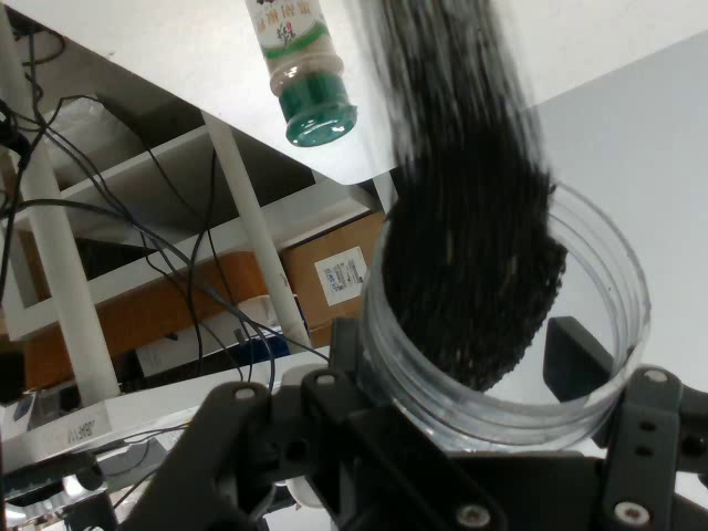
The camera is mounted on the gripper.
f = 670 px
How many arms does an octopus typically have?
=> Eight arms.
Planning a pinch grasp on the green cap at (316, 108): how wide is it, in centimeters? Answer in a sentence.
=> It measures about 3.2 centimetres.
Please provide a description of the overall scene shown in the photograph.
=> A black gripper holds a clear, round container as a stream of dark, granular material falls into or out of it. A small bottle with a green cap rests on a white surface nearby. Beneath the surface, a white frame, tangled black cables and a brown cardboard box are visible.
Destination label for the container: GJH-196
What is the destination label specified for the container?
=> The destination label specified for the container is GJH-196.
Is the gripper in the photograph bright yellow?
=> No, the gripper is black.
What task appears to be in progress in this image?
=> Dark, granular material appears to be being poured while a gripper holds a clear container.
